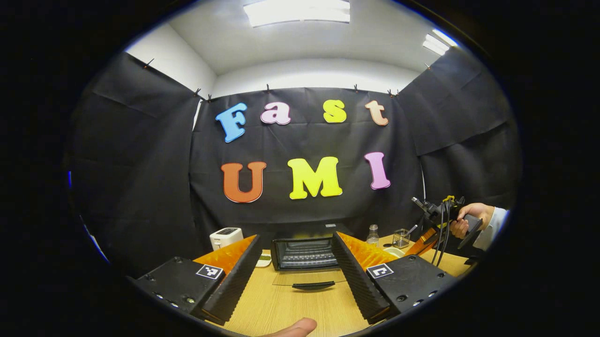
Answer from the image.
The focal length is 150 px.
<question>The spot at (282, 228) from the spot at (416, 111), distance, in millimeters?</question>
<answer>1502</answer>
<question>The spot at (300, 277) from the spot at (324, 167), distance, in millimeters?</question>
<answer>763</answer>
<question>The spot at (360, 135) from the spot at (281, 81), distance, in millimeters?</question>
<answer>1003</answer>
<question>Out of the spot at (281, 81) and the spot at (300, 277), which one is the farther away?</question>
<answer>spot at (281, 81)</answer>
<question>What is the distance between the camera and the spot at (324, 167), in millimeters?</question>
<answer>996</answer>
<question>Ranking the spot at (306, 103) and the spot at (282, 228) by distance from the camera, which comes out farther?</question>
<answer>spot at (306, 103)</answer>
